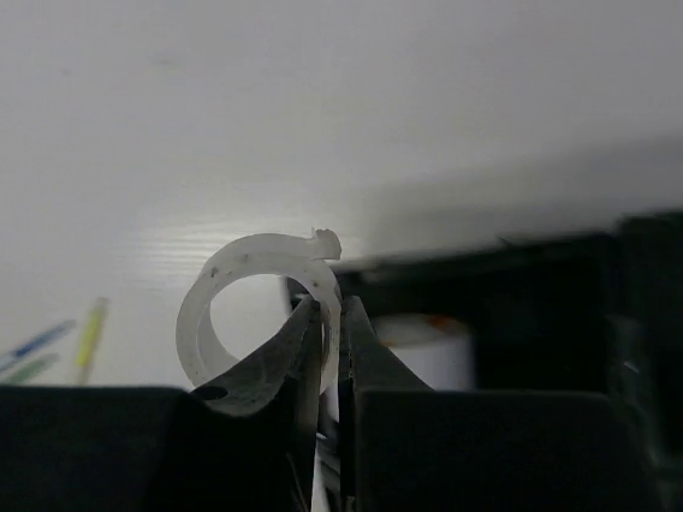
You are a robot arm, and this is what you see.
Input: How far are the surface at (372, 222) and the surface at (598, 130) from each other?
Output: Roughly 15.5 centimetres
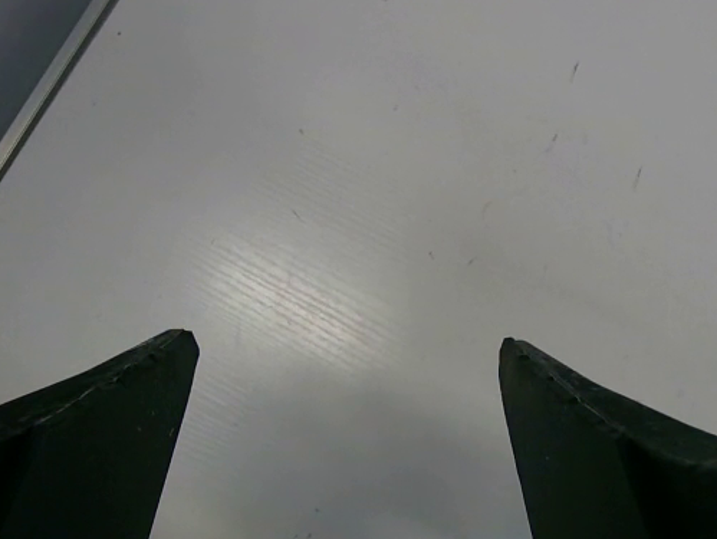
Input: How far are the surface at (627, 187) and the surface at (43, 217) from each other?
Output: Roughly 38.5 centimetres
